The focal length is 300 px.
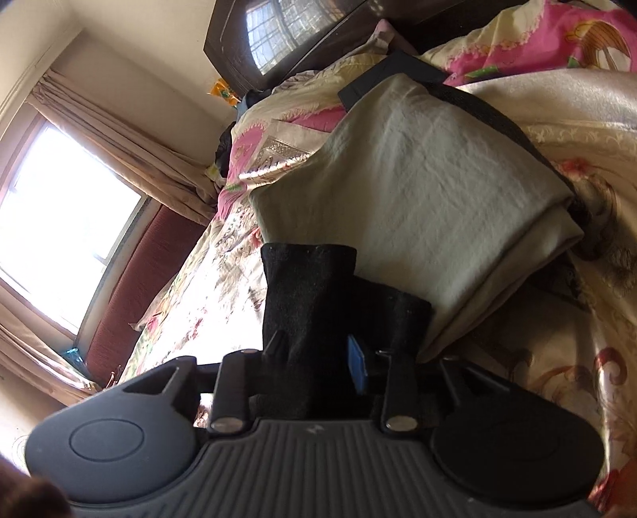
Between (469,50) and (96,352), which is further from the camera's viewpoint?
(96,352)

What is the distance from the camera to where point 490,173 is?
0.11 metres

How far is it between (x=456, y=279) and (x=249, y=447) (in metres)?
0.11

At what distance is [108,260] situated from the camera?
196.4 cm

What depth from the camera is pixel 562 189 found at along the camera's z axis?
84 millimetres

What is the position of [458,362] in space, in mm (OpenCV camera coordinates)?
(44, 29, 80)

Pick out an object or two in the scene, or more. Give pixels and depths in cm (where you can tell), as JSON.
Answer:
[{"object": "pants", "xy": [307, 287]}, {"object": "folded grey-green cloth", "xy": [418, 191], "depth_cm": 15.5}, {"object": "dark wooden headboard", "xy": [287, 44], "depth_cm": 74.3}]

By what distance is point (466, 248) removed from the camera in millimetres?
120

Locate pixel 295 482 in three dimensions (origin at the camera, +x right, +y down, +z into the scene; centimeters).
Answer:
(-0.3, 3.6, 4.1)

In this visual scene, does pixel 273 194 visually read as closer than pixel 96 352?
Yes

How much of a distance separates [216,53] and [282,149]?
91.8 cm

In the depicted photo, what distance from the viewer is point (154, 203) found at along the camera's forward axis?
1.97 metres

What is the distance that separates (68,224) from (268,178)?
2.25m

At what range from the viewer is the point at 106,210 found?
6.339 feet

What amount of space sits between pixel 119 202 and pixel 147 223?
0.36 m

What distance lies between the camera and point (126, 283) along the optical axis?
6.144ft

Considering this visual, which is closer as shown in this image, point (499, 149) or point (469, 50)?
point (499, 149)

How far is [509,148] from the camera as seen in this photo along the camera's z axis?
108 mm
